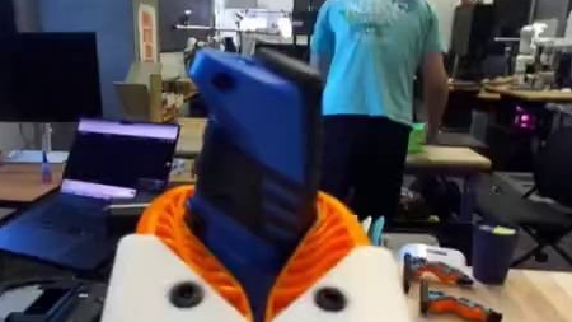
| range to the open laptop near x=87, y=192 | 4 ft |
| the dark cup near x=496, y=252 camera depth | 3 ft |
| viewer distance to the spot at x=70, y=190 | 4 ft |
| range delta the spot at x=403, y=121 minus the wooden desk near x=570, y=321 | 3 ft |
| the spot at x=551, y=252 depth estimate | 10 ft |
